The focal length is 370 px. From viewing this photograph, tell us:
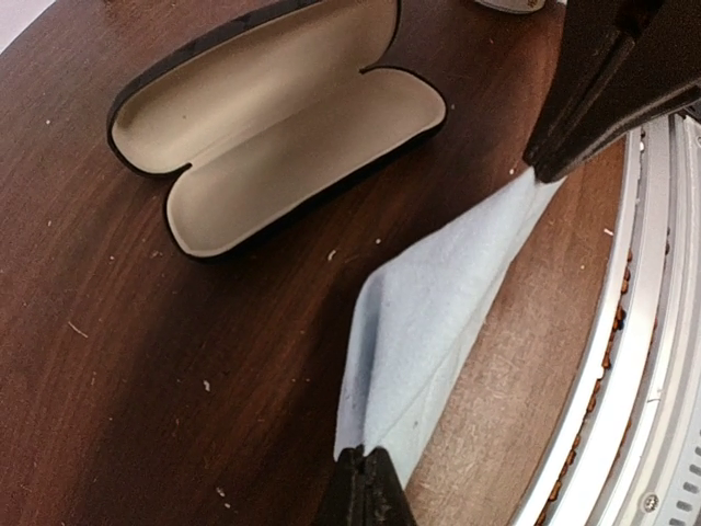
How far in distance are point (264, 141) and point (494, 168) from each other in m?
0.13

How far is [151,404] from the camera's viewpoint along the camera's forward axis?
152mm

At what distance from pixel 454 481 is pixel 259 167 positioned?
7.16 inches

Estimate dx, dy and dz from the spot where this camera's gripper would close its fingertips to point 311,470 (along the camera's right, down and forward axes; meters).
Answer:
(-0.022, 0.032, 0.052)

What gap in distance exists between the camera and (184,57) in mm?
119

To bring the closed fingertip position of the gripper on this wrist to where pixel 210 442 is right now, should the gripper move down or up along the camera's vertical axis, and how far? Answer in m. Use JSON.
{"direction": "down", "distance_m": 0.024}

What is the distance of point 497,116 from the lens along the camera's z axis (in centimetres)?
20.5

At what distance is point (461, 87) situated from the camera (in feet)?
0.70

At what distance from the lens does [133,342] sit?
16.1cm

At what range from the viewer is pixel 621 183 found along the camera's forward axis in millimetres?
192

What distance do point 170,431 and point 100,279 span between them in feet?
0.30

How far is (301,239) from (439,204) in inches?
2.85

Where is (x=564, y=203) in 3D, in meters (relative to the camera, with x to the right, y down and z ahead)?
(0.116, -0.041, 0.186)

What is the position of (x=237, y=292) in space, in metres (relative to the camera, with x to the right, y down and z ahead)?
(-0.059, 0.008, 0.170)

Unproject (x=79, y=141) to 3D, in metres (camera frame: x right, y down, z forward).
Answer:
(-0.205, -0.097, 0.204)

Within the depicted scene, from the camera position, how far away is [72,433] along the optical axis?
14.4 centimetres

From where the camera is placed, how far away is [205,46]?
0.396ft

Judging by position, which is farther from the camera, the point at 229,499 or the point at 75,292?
the point at 75,292

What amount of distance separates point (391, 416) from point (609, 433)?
0.454 feet

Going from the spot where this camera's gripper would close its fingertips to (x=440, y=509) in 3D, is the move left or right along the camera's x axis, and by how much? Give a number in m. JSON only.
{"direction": "right", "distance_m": 0.035}

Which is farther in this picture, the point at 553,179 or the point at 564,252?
the point at 564,252

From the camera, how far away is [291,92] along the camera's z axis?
0.588 ft

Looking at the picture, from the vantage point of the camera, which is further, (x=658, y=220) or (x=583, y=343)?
(x=658, y=220)

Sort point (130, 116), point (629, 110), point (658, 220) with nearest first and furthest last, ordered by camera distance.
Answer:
point (629, 110) → point (130, 116) → point (658, 220)

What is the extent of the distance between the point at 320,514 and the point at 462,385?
0.11 m

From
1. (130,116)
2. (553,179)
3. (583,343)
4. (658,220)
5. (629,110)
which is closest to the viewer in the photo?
(629,110)

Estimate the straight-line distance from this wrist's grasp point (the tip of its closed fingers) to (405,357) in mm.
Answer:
33
